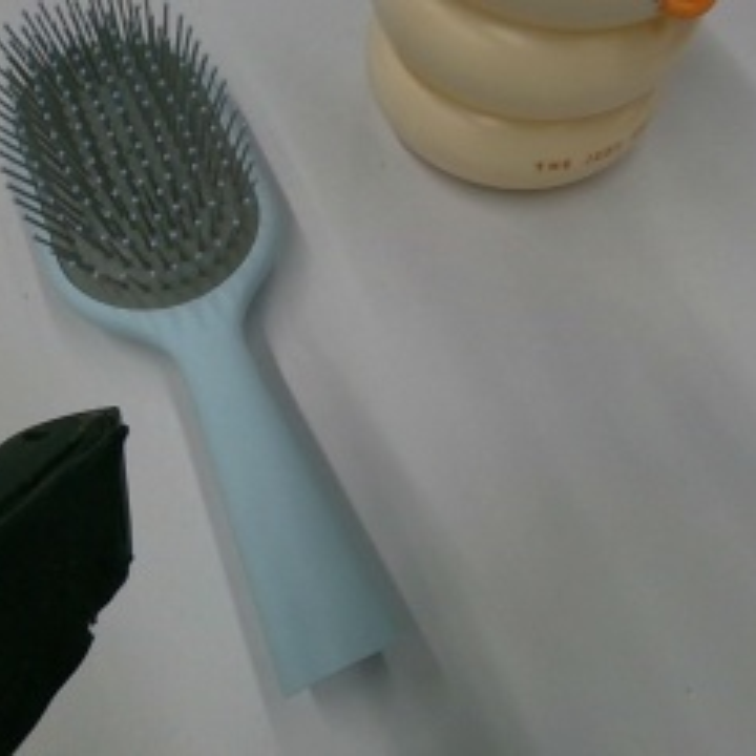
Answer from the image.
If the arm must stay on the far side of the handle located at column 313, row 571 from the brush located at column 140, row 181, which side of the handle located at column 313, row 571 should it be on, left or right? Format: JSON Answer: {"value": "right"}
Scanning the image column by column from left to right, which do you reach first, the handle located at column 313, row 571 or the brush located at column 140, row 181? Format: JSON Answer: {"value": "the brush"}
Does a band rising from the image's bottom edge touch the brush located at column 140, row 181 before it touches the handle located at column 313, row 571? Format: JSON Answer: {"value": "no"}
